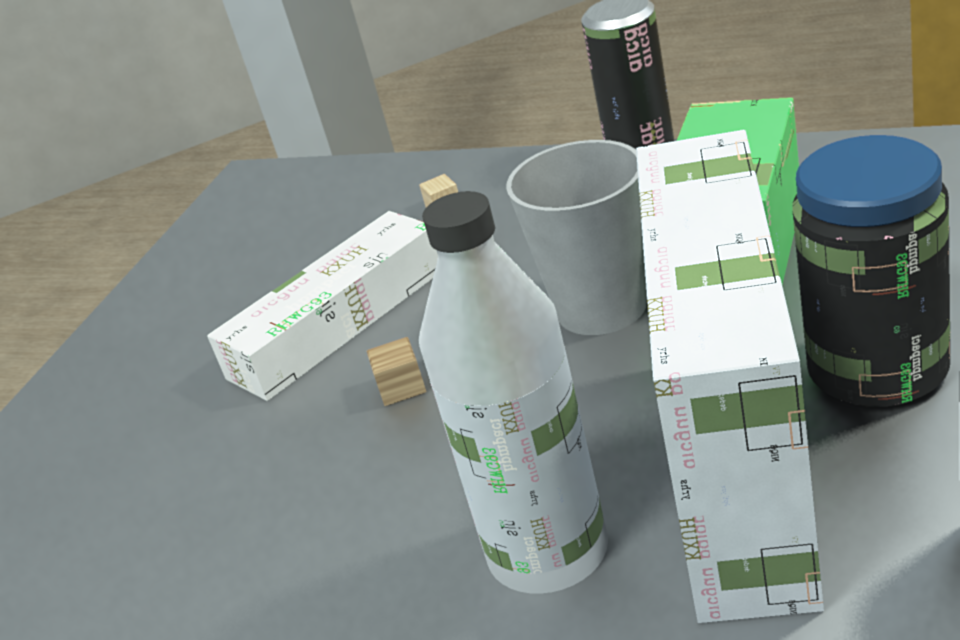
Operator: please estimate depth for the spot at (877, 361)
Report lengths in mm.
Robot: About 658 millimeters
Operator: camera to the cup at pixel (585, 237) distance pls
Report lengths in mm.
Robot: About 743 millimeters
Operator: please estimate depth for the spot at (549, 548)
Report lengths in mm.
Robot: About 608 millimeters
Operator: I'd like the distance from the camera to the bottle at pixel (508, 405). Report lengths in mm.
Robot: About 557 millimeters
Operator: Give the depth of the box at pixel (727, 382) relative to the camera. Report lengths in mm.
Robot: About 503 millimeters
